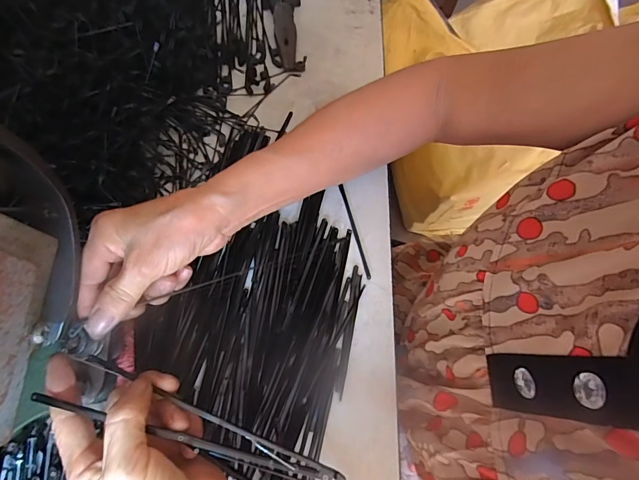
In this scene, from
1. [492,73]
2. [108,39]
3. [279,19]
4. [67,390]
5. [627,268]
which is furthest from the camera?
[279,19]

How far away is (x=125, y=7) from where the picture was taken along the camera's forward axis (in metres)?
0.34

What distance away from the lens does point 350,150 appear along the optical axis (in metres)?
0.29

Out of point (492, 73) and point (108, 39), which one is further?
point (108, 39)

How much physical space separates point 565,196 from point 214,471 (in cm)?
25.3

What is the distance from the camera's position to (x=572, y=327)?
20.6cm

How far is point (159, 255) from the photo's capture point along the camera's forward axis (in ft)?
0.80

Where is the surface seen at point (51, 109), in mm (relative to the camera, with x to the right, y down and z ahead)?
(-224, -108, 312)

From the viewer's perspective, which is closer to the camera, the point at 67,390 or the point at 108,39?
the point at 67,390

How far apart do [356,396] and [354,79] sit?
292mm

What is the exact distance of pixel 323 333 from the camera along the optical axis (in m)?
0.32

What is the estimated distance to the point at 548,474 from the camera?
20.3 centimetres

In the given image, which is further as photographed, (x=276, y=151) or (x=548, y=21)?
(x=548, y=21)

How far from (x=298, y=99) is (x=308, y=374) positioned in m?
0.25

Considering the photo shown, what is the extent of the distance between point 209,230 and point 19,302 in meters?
0.11

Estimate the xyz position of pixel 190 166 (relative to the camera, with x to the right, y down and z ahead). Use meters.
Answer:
(-0.120, -0.068, 0.358)

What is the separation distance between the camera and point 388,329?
1.075 ft

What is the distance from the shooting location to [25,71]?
12.57 inches

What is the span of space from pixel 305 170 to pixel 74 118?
205 millimetres

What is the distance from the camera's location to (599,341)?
19.2 cm

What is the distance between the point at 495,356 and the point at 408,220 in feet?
2.85

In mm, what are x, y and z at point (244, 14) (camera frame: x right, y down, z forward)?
(-82, -244, 414)

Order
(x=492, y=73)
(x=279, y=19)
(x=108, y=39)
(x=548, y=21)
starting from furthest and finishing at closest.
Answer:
(x=548, y=21)
(x=279, y=19)
(x=108, y=39)
(x=492, y=73)
